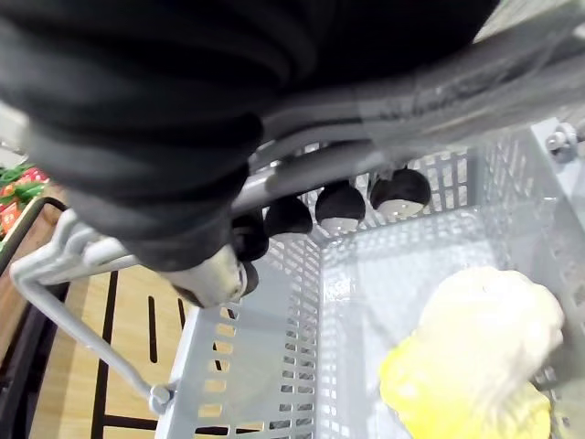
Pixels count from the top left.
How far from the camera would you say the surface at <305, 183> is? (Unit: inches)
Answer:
About 3.6 inches
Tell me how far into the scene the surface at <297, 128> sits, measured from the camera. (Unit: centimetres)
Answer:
About 7.6 centimetres
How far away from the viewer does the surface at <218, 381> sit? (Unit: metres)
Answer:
About 0.220 metres
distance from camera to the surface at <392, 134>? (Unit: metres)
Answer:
About 0.074 metres
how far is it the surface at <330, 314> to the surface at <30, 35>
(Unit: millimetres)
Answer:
About 358 millimetres
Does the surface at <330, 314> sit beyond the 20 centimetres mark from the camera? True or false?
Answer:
True
